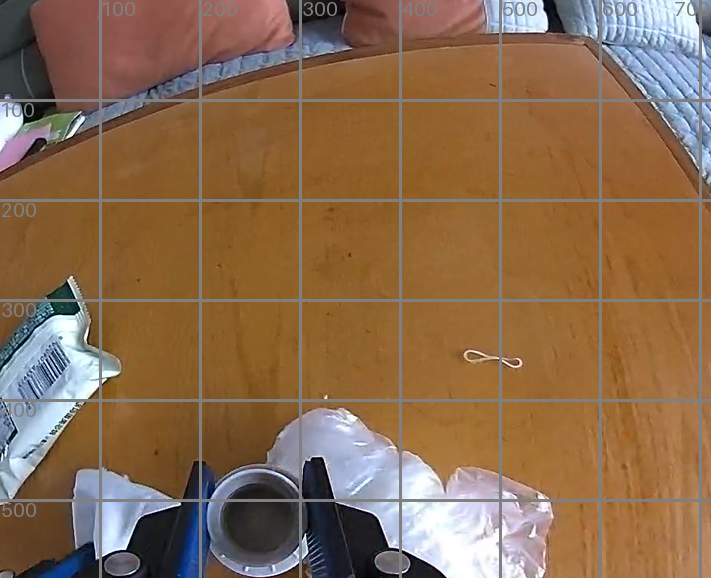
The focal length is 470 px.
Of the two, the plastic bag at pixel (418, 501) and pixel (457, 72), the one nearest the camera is the plastic bag at pixel (418, 501).
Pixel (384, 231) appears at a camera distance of 10 inches.
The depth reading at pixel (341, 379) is 8 inches.
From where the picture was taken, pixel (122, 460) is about 8 inches away.
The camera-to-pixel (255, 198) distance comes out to 10 inches.
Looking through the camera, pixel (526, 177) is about 10 inches away.
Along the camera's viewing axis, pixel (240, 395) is 8 inches out.
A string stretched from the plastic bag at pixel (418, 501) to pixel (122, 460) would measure 6 inches.
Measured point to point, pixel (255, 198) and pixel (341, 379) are 5 inches apart.
